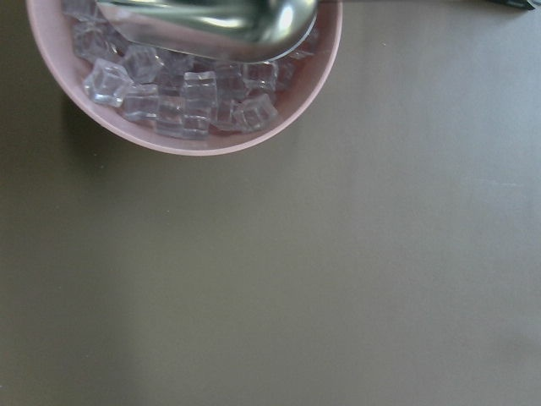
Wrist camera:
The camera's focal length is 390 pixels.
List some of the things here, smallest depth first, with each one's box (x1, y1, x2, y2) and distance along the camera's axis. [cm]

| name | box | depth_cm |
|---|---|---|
| pink bowl | [26, 0, 342, 156] | 24.9 |
| clear ice cube | [84, 58, 134, 107] | 26.7 |
| clear ice cube | [72, 22, 120, 63] | 27.1 |
| clear ice cube | [122, 45, 163, 84] | 27.7 |
| clear ice cube | [122, 84, 160, 121] | 28.4 |
| clear ice cube | [157, 49, 194, 78] | 28.5 |
| clear ice cube | [154, 69, 183, 96] | 28.8 |
| clear ice cube | [181, 71, 217, 107] | 29.0 |
| clear ice cube | [233, 94, 278, 132] | 29.2 |
| clear ice cube | [215, 62, 247, 100] | 29.4 |
| clear ice cube | [156, 95, 183, 137] | 29.4 |
| clear ice cube | [243, 61, 279, 91] | 29.5 |
| clear ice cube | [288, 27, 320, 60] | 29.8 |
| clear ice cube | [180, 114, 210, 140] | 29.9 |
| clear ice cube | [211, 100, 242, 131] | 29.9 |
| clear ice cube | [276, 58, 296, 91] | 31.1 |

